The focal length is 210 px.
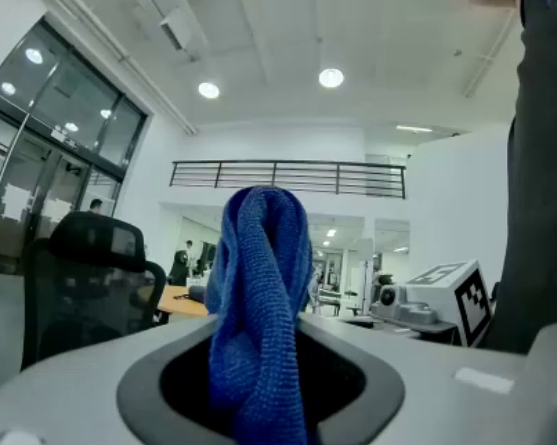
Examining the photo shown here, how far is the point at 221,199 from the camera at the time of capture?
15.657 feet

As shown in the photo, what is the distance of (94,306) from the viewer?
0.509 metres

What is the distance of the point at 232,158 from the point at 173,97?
7.571 ft

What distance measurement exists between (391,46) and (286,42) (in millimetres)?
2250

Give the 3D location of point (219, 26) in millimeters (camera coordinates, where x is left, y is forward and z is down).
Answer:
(1147, 3234, -4135)

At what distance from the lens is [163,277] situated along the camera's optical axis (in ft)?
2.316

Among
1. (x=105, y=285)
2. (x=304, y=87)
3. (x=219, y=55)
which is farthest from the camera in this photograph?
(x=304, y=87)

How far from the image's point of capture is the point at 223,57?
157.03 inches

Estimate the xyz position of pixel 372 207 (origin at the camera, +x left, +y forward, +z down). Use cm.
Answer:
(-190.6, 408.1, -28.2)

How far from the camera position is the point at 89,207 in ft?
11.043

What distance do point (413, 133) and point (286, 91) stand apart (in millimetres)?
3588

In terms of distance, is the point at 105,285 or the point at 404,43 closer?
the point at 105,285

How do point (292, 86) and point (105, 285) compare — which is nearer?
point (105, 285)

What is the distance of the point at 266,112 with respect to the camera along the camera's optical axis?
4944mm

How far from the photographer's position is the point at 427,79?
380.7cm

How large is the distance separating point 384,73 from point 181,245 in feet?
23.932

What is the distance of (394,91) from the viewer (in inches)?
171.04

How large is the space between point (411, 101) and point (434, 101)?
0.665 meters

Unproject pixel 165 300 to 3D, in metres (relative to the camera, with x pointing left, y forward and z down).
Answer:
(0.862, 1.419, 0.618)

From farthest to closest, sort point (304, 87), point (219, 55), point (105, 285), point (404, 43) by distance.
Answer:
point (304, 87), point (219, 55), point (404, 43), point (105, 285)

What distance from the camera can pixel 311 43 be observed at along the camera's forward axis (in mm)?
3603

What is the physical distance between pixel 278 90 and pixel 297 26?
1.776m

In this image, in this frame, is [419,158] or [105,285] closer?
[105,285]
